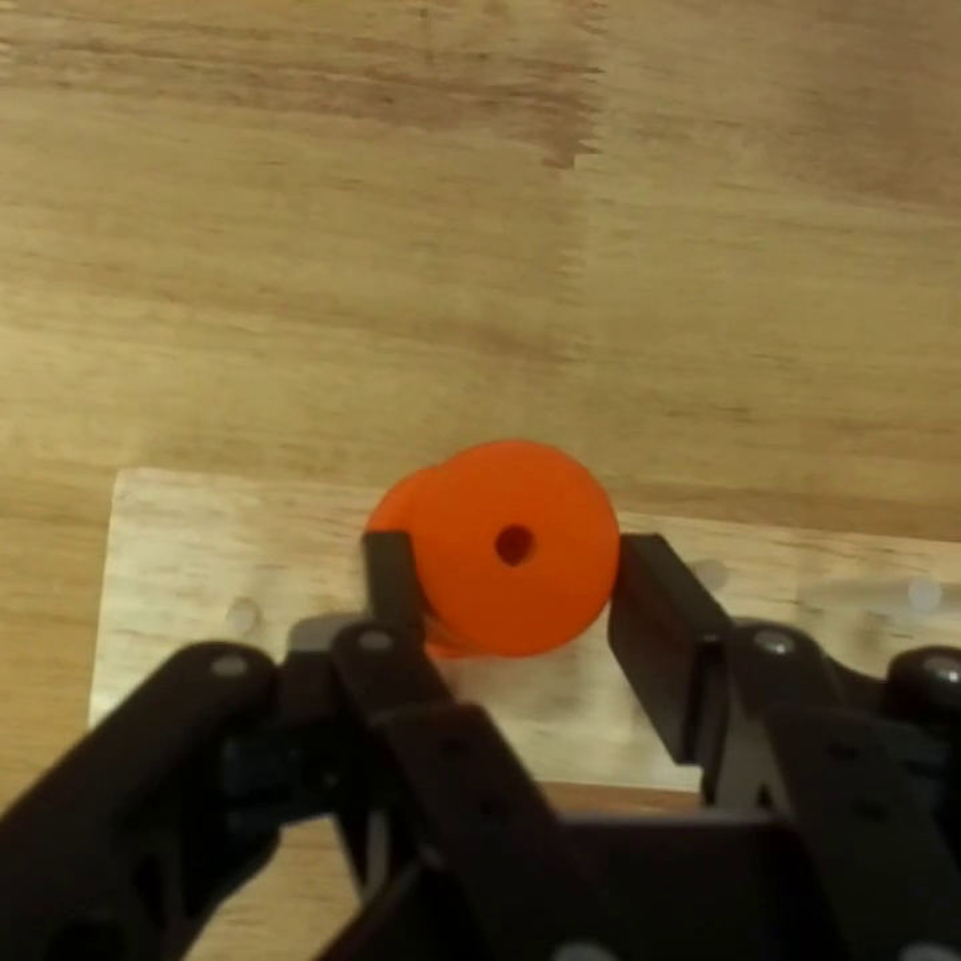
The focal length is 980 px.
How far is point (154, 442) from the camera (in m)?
0.202
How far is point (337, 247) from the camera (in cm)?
21.1
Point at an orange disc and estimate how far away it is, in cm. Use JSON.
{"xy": [530, 599], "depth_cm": 15.8}
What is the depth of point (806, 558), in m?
0.210
